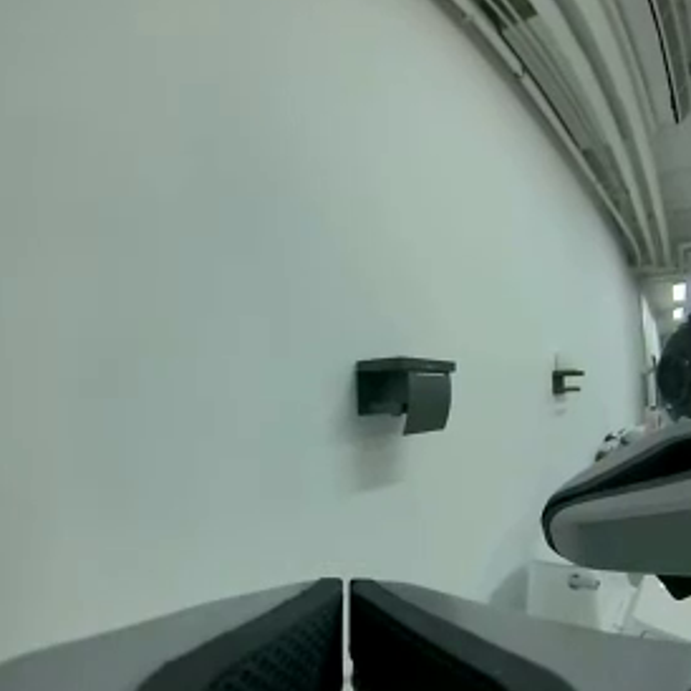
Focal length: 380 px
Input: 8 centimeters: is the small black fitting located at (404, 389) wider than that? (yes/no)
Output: yes
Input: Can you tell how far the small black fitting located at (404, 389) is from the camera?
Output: 62.0 centimeters
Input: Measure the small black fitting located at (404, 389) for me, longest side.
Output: 17.2 centimeters
